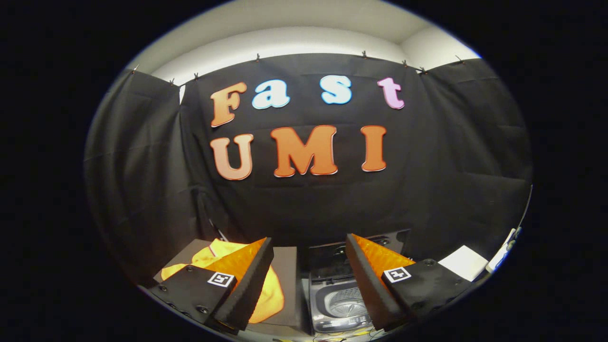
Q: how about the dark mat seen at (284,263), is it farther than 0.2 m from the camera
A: yes
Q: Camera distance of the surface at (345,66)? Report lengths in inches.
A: about 31.0 in
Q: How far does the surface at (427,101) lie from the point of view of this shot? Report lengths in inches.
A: about 32.7 in
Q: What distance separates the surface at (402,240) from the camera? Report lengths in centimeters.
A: about 47.4 cm
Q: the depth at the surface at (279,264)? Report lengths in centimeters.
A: about 36.7 cm
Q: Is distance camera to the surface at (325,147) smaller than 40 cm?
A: no
